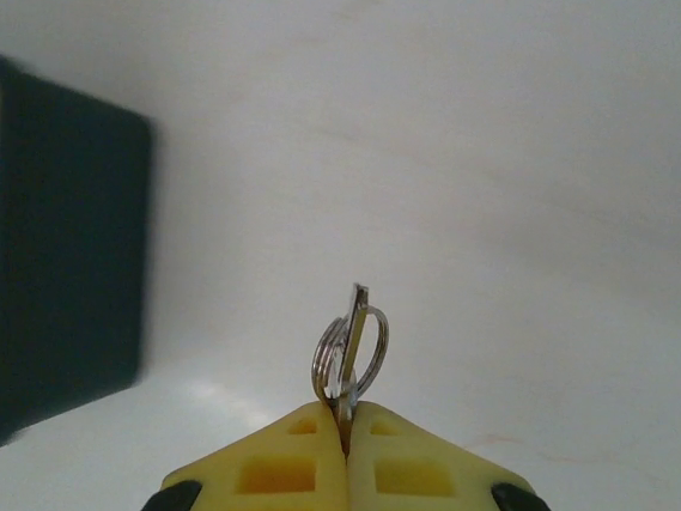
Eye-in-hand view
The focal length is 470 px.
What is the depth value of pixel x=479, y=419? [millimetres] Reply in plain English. Roughly 166 millimetres from the viewpoint.
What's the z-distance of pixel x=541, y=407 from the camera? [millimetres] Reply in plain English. Pixel x=541, y=407 sits about 159 millimetres away.
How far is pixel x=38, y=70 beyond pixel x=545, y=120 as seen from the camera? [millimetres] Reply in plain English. Pixel x=38, y=70 is farther by 70 millimetres.
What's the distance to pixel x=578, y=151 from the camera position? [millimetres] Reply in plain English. 154 millimetres or so.
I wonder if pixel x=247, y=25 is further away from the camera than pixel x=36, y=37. No.
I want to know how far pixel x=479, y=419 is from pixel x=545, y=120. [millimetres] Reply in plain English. It's about 106 millimetres.
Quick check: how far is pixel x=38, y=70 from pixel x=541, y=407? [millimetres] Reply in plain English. Around 266 millimetres, point to point.
